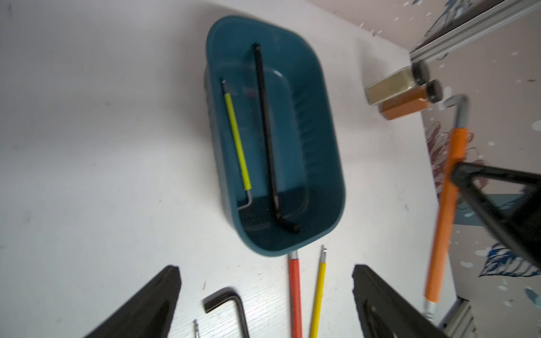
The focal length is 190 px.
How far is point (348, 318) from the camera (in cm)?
31.8
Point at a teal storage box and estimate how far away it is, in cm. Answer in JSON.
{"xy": [307, 159], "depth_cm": 30.2}
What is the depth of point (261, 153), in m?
0.274
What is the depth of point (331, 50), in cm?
39.7
